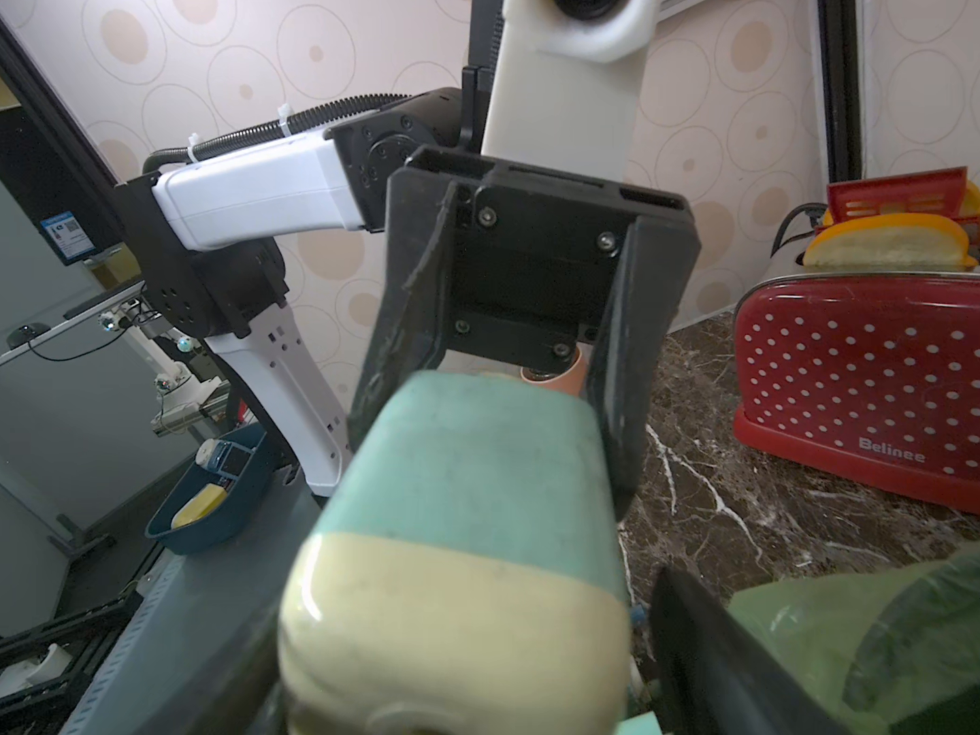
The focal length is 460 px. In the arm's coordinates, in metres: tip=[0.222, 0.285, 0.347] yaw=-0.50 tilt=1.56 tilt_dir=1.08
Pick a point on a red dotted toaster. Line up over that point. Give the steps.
Red dotted toaster: pixel (953, 389)
Where the gripper would land: (489, 599)
Gap right in the image ≈ 0.285 m
Gap up in the image ≈ 0.221 m
Image right, in the arm's axes = (cos(yaw), sin(yaw)) = (cos(-0.50), sin(-0.50)) = (0.878, -0.479)
Image up, in the arm's axes = (-sin(yaw), cos(yaw)) = (0.479, 0.878)
Move = gap right × image right + gap up × image up = 0.285 × (0.878, -0.479) + 0.221 × (0.479, 0.878) = (0.356, 0.058) m
Goal = tip + move = (0.222, 0.285) + (0.356, 0.058) = (0.578, 0.343) m
Length of the move = √(0.356² + 0.058²) = 0.361 m
Lined up already (within 0.02 m)? 0.361 ≥ 0.02, so no
